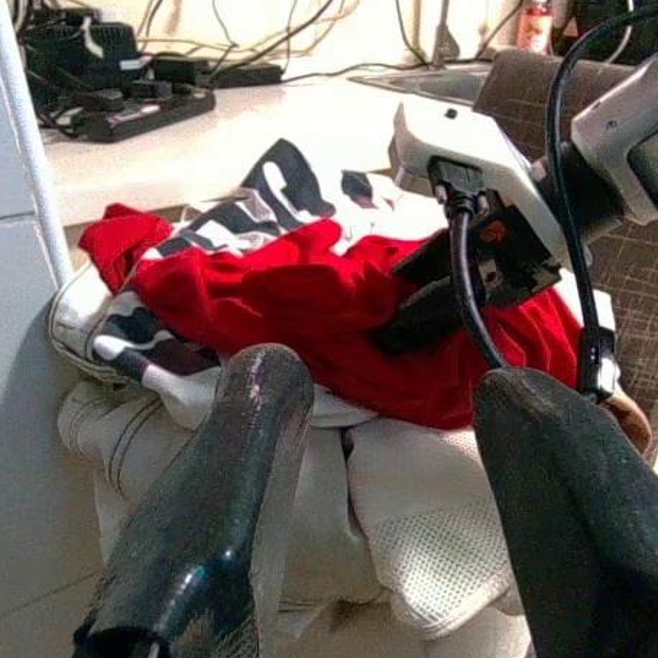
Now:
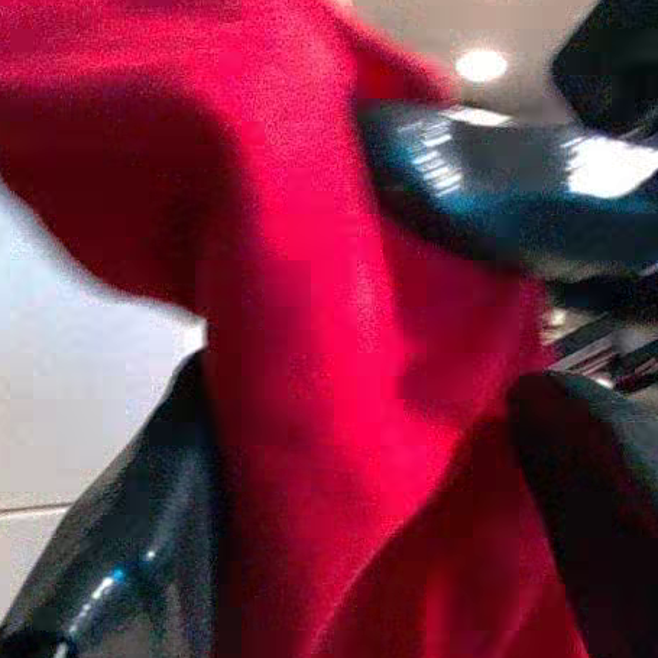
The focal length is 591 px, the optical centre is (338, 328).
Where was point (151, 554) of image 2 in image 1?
on the gripper
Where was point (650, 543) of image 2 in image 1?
on the gripper
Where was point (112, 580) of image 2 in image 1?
on the gripper
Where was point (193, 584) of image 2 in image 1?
on the gripper
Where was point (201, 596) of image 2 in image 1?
on the gripper
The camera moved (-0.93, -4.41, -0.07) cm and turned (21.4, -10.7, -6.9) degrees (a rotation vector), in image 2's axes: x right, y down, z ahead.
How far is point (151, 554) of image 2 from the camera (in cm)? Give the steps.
Same point in image 1: it moves with the camera, so can't triangulate
Depth ≈ 5.8 cm
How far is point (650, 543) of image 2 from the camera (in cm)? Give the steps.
Same point in image 1: it moves with the camera, so can't triangulate
Depth ≈ 6.3 cm
